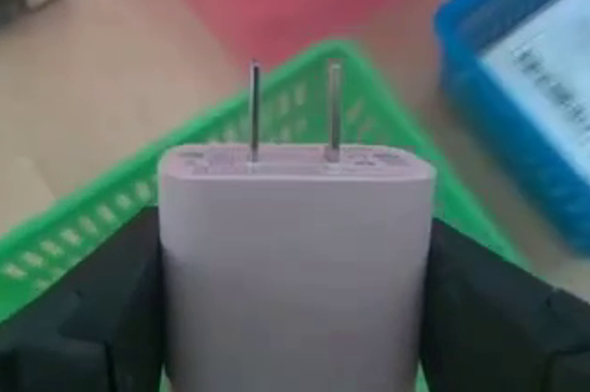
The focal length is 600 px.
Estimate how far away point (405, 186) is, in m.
0.09
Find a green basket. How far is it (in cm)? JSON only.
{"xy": [51, 253], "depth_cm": 19.6}
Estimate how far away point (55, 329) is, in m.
0.06
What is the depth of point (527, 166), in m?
0.21
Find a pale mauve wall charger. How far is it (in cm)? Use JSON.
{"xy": [296, 253], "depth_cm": 8.6}
